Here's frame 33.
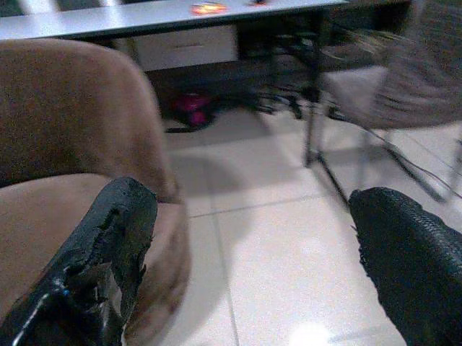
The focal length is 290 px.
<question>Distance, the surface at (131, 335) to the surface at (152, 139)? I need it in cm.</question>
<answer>43.9 centimetres</answer>
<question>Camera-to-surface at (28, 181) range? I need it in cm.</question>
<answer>86.4 centimetres</answer>
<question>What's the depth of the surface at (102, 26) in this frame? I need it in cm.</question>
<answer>91.3 centimetres</answer>
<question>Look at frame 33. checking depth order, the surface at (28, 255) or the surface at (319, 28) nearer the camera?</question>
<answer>The surface at (28, 255)</answer>
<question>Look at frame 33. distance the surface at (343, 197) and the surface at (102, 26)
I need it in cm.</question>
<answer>106.3 centimetres</answer>
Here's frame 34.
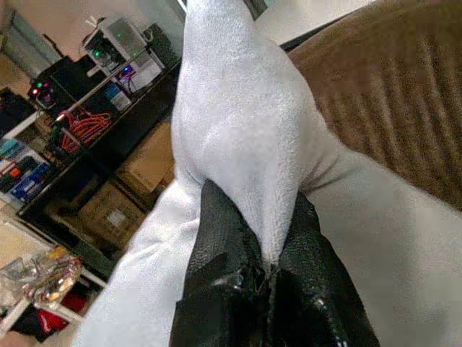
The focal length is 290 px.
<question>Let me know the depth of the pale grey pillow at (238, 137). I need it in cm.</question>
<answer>7.4 centimetres</answer>
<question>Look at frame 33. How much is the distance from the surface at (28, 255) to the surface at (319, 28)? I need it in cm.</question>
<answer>108.6 centimetres</answer>
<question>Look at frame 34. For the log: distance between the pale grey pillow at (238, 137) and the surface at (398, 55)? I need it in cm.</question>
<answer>51.7 centimetres</answer>
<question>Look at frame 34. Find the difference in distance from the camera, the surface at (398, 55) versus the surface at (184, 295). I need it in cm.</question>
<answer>41.2 centimetres</answer>
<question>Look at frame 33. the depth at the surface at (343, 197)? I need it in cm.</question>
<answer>117.6 centimetres</answer>
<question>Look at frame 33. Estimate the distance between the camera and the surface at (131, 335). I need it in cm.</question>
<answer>64.3 centimetres</answer>
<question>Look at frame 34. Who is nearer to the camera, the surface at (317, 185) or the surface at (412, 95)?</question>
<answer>The surface at (317, 185)</answer>
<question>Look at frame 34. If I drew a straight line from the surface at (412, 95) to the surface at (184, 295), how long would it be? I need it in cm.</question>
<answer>53.5 centimetres</answer>
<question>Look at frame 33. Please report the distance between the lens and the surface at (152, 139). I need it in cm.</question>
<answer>64.5 centimetres</answer>
